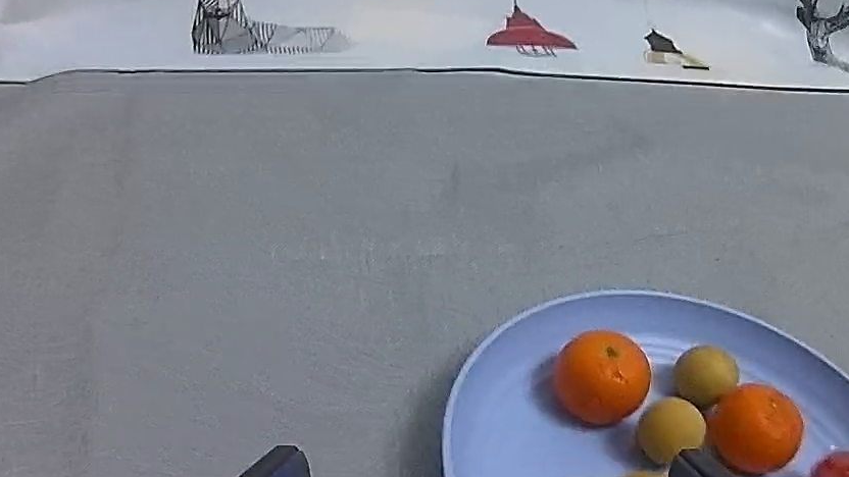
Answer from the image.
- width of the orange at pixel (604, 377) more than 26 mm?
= yes
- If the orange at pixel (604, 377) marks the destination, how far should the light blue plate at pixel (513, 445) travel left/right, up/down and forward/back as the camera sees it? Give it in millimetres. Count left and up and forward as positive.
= [-34, 25, 6]
